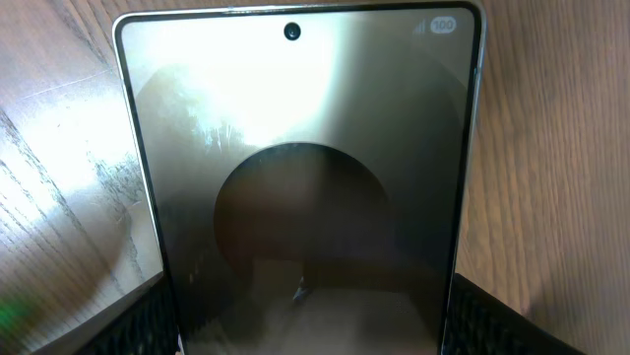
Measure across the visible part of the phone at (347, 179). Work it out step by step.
Real size ≈ 7.4 cm
Edges: (145, 184), (465, 177)
Size in pixels = √((465 − 145)² + (184 − 177)²) = 320 px
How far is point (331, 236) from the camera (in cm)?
7.7
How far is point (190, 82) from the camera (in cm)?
6.6
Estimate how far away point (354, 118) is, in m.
0.068
